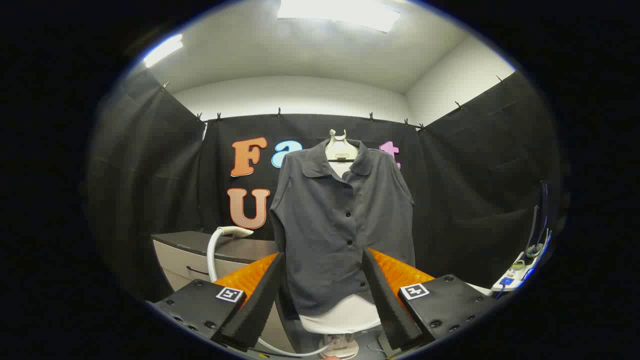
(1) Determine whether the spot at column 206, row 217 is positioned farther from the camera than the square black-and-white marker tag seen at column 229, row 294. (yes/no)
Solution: yes
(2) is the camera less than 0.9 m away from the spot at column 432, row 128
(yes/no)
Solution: no
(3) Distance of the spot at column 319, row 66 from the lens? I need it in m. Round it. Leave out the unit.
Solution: 1.8
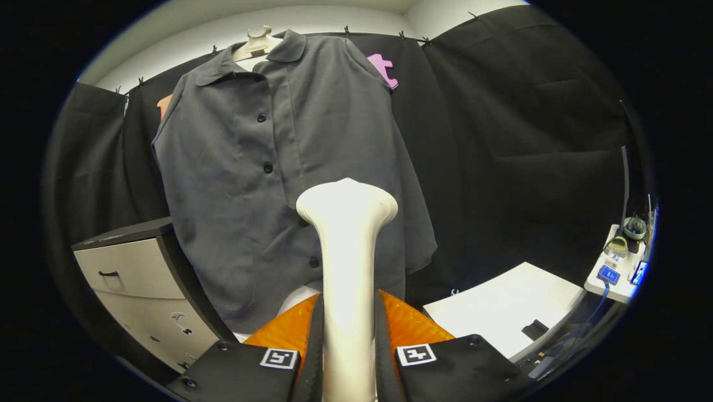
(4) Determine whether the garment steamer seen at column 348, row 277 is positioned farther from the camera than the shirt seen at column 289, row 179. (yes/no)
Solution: no
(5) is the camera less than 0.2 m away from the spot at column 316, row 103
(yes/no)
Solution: no
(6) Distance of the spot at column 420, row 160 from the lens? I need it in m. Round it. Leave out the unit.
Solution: 1.1
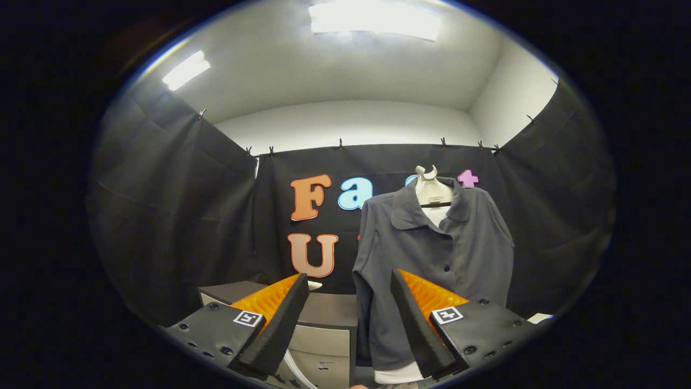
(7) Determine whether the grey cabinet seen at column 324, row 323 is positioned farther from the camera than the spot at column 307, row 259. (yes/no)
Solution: no
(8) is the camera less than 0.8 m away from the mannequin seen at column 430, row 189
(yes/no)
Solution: yes
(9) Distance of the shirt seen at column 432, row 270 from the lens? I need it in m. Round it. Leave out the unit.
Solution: 0.4
